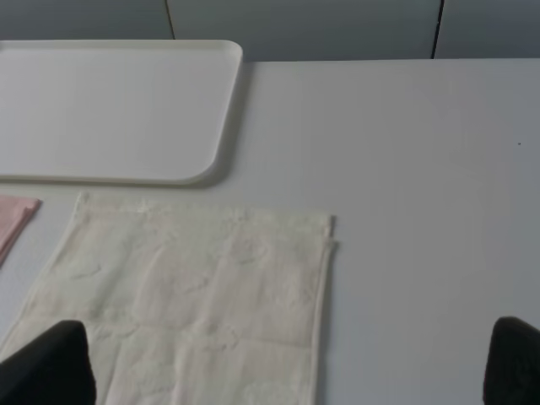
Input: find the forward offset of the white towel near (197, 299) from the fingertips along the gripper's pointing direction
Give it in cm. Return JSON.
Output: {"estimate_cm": 25.8}
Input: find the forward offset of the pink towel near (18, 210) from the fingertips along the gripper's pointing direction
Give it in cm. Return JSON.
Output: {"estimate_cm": 35.4}
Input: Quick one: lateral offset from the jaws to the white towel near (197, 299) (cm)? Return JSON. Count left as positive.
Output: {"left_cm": 5.5}
